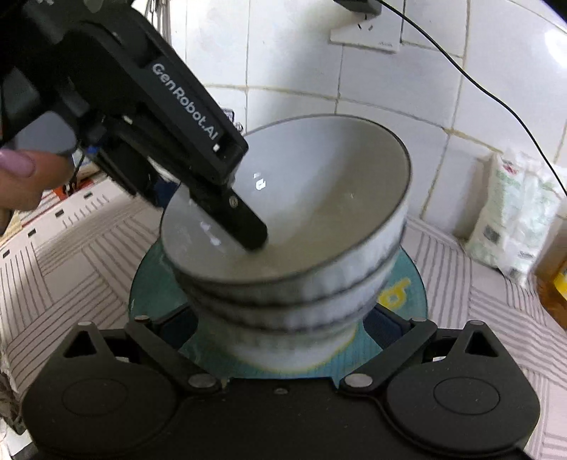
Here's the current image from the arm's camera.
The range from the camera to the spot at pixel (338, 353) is 14.7 centimeters.
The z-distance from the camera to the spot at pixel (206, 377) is 5.7 centimeters.
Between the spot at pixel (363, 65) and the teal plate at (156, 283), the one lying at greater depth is the spot at pixel (363, 65).
